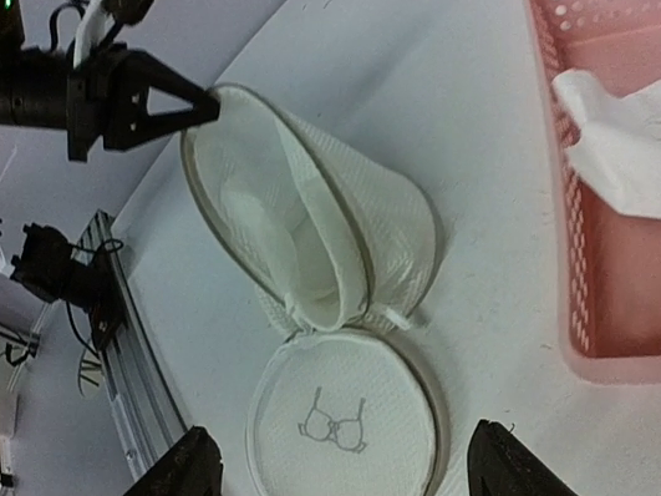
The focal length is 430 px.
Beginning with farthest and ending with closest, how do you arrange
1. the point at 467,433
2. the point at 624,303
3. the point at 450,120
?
the point at 450,120 > the point at 467,433 > the point at 624,303

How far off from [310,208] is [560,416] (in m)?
0.192

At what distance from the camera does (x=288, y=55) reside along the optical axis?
0.577 meters

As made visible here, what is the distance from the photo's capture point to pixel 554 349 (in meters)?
0.218

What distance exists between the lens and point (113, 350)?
49.5cm

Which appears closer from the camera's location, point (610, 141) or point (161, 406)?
point (610, 141)

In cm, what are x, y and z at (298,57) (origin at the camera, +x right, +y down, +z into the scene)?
(-4.6, -26.3, 55.3)

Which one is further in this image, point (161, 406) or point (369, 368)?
point (161, 406)

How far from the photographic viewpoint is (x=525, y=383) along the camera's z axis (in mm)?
221

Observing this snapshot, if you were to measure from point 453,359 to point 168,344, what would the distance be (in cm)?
32.3

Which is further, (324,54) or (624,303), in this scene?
(324,54)

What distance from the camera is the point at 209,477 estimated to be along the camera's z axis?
91mm

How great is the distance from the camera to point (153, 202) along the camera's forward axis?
63.2 cm

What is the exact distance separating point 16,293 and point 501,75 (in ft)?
2.813

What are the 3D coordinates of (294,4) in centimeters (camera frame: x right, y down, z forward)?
(-6.7, -42.9, 67.2)

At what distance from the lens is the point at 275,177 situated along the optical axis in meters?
0.308

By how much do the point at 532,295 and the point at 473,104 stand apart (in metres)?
0.176

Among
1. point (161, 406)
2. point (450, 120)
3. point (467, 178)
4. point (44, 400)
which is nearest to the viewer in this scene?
point (467, 178)

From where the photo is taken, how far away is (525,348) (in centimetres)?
22.9

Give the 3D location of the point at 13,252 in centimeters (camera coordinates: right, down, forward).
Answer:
(-40.5, 0.9, 44.4)

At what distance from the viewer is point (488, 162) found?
0.299 meters

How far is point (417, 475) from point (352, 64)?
421mm

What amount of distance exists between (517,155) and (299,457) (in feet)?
0.894
